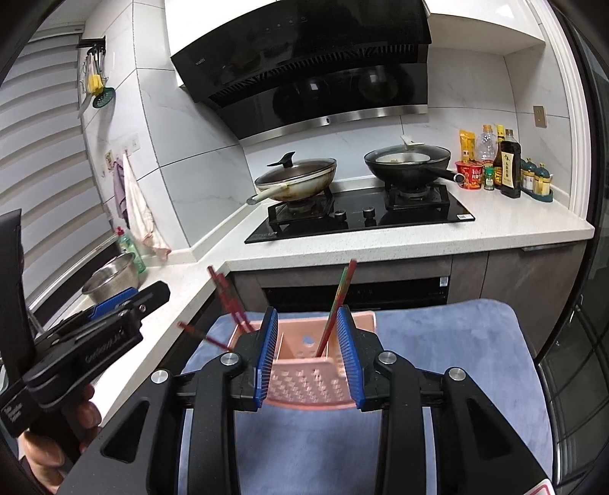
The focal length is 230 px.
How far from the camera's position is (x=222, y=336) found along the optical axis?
506 mm

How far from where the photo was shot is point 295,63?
63.5 centimetres

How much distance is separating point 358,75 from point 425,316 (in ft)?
2.809

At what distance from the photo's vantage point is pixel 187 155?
29.22 inches

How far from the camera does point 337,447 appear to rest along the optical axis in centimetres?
24.9

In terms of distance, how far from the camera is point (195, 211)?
2.607ft

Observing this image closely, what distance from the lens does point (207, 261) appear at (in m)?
0.755

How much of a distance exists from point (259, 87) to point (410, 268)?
87.0cm

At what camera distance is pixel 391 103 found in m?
0.782

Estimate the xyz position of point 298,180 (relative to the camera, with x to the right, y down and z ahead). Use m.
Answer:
(-0.024, -0.250, 0.753)

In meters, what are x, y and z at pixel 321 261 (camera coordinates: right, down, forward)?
(0.041, 0.015, 0.645)

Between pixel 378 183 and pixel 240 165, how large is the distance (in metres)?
0.681

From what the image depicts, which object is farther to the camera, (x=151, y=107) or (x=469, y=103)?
(x=469, y=103)

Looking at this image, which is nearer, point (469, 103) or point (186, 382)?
point (186, 382)

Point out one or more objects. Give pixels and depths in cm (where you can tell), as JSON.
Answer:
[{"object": "blue towel", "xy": [437, 342], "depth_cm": 35.4}, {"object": "caddy", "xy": [304, 374], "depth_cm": 25.9}, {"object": "red-and-green chopsticks", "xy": [330, 320]}]

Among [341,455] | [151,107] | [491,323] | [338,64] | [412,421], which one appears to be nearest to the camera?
[412,421]

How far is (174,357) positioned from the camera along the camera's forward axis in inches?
19.10

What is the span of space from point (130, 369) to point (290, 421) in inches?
14.49
